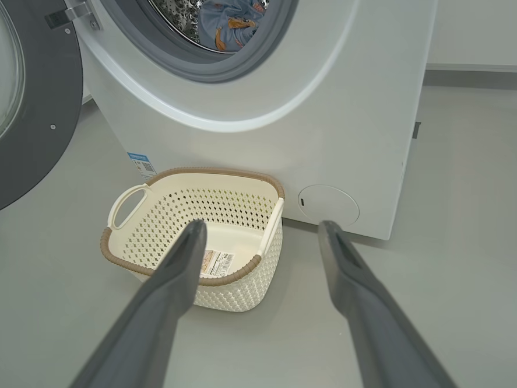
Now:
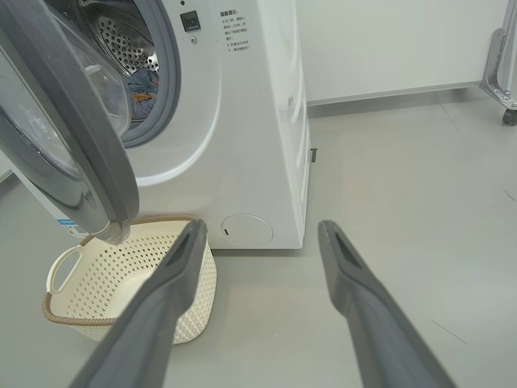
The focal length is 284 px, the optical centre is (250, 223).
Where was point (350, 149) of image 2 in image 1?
[464, 129]
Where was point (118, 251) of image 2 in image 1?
[182, 197]
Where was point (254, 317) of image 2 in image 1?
[314, 303]
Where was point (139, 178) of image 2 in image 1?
[217, 122]
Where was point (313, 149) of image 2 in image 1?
[417, 123]
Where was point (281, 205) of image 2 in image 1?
[380, 184]
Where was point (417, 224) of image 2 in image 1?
out of view
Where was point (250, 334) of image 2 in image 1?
[307, 322]
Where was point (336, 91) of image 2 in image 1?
[461, 55]
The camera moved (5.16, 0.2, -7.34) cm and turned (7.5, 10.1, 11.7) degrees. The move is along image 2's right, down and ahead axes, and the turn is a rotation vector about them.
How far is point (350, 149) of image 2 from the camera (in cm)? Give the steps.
Match in image 1: (464, 129)
Lens distortion: too large to triangulate
Depth ≈ 94.1 cm
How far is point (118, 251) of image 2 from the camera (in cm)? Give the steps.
Match in image 1: (182, 197)
Lens distortion: small
Corrected for the turn = (182, 197) rotated by (-7.5, -10.1, -11.7) degrees = (126, 254)
Shift in x = 126 − 118 = 8 px, too small to triangulate
Depth ≈ 66.3 cm
